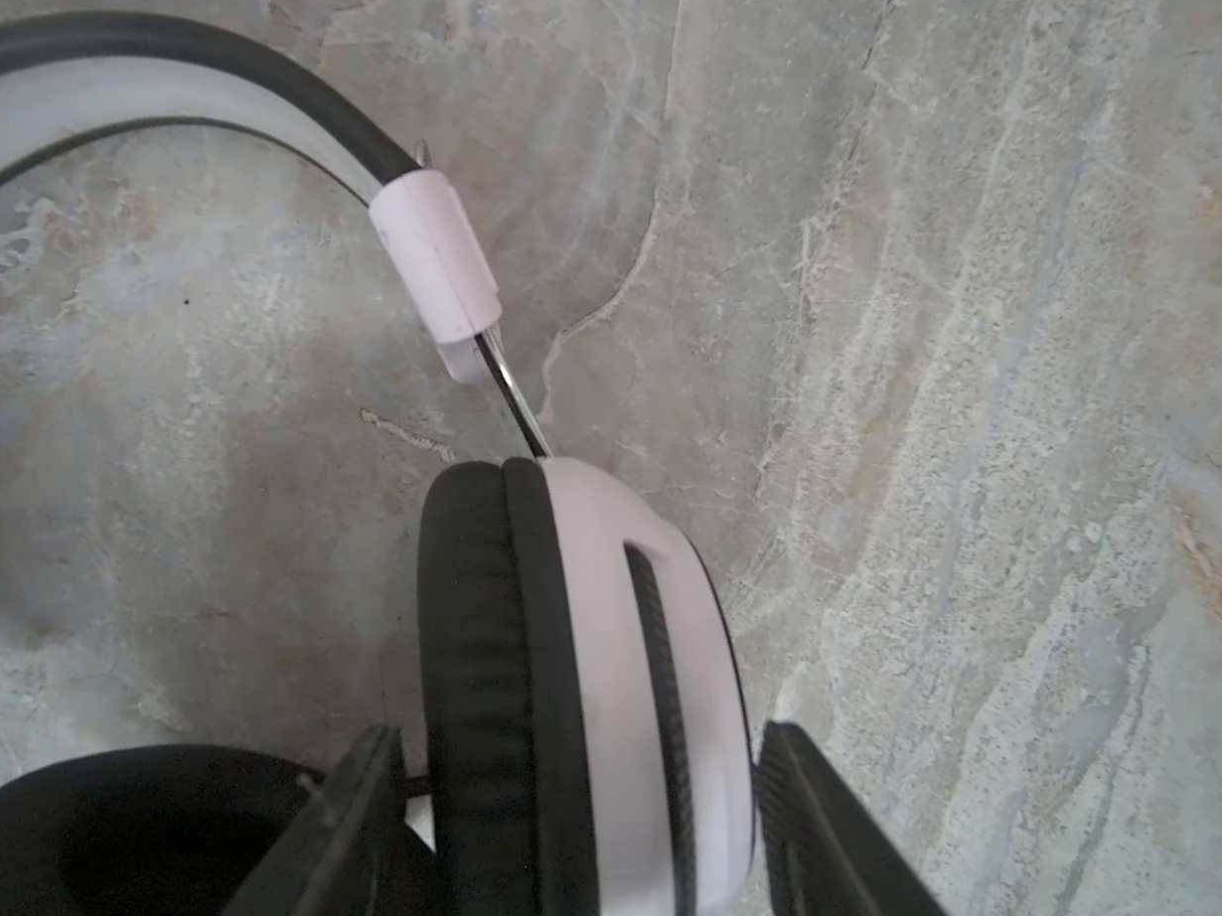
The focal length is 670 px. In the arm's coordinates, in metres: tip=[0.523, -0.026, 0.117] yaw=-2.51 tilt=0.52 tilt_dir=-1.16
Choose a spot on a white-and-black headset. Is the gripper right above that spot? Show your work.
White-and-black headset: at (587, 736)
Spot straight below the gripper: (568, 767)
Offset right in the picture ≈ 0.003 m
Offset up in the picture ≈ 0.004 m
Picture right, in the arm's axes = (cos(yaw), sin(yaw)) = (cos(-2.51), sin(-2.51)) = (-0.807, -0.590)
Picture up, in the arm's axes = (-sin(yaw), cos(yaw)) = (0.590, -0.807)
Move = offset right · picture right + offset up · picture up = 0.003 · (-0.807, -0.590) + 0.004 · (0.590, -0.807) = (0.000, -0.005) m
Goal = tip + move = (0.523, -0.026) + (0.000, -0.005) = (0.523, -0.031) m
Length of the move = √(0.000² + (-0.005)²) = 0.005 m
Lined up (within 0.02 m)? 0.005 < 0.02, so yes
